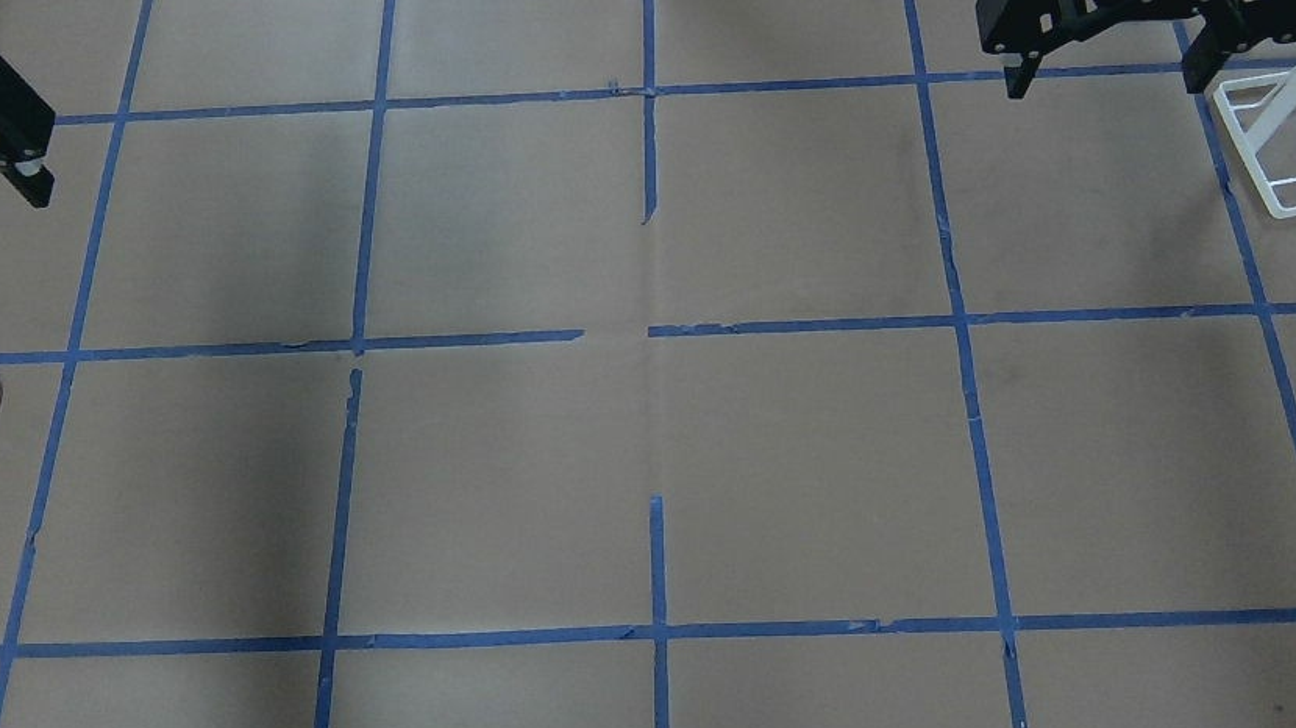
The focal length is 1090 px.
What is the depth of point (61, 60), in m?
1.04
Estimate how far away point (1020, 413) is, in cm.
83.7
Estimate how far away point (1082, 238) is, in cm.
90.0
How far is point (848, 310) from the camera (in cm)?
88.3
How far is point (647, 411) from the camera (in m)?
0.86
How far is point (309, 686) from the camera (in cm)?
78.5
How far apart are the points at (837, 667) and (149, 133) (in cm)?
75.4
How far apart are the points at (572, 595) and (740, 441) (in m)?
0.17
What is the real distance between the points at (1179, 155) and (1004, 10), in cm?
51.7
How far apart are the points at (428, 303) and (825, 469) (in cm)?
34.9
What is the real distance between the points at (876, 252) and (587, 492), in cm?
31.2
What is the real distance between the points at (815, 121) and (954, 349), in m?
0.24
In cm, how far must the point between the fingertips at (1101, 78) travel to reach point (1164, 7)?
7.4
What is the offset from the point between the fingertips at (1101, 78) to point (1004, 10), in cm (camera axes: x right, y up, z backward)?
-7.5, 1.4, 7.0
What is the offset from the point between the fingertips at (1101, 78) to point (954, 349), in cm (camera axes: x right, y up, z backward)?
1.0, -14.2, -29.2
